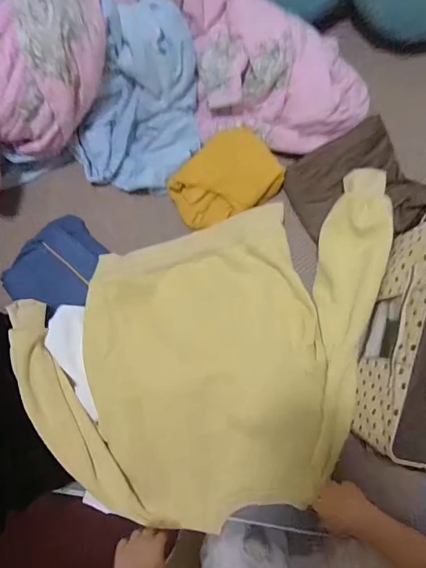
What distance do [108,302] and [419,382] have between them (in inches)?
22.83

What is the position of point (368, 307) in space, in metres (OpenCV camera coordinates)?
(0.296, 0.052, 0.733)

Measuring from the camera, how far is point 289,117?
2.751ft

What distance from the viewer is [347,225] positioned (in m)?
0.765

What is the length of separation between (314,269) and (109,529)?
742 millimetres

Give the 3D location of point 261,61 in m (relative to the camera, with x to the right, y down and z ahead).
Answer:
(0.093, -0.421, 0.809)

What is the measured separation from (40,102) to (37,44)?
0.310ft

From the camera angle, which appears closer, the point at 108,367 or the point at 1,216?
the point at 108,367

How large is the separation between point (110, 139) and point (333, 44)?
49.4 centimetres

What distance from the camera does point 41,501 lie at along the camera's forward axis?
2.630ft

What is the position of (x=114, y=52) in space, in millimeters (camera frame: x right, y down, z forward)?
(-186, -428, 793)

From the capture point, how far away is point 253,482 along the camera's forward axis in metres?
0.764

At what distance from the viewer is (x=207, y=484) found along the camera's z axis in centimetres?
76.9

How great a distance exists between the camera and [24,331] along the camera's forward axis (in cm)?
77.7

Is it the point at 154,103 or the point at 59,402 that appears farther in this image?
the point at 154,103

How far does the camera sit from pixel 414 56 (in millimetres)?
876

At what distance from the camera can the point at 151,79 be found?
2.634 feet

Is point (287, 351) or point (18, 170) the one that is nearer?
point (287, 351)

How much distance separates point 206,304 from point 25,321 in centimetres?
37.4

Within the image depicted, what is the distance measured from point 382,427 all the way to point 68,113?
79.9 cm

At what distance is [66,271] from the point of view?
0.850 meters
